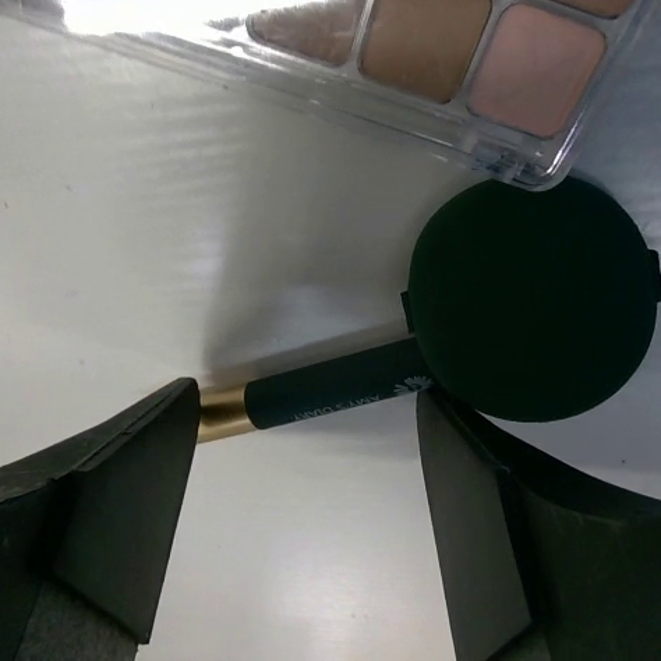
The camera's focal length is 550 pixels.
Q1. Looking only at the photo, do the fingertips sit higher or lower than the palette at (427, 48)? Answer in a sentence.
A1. The fingertips are lower in the photo.

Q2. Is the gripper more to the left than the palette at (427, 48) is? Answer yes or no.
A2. yes

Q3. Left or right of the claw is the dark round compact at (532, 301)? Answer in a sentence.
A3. Relative to the gripper, the dark round compact at (532, 301) is on the right.

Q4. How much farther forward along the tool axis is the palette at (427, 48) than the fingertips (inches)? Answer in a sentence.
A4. The forward distance from the fingertips along the gripper's pointing direction to the palette at (427, 48) is 0.7 in.

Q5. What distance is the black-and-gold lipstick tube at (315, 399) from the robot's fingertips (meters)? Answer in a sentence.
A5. The black-and-gold lipstick tube at (315, 399) lies roughly 0.006 m from the fingertips.

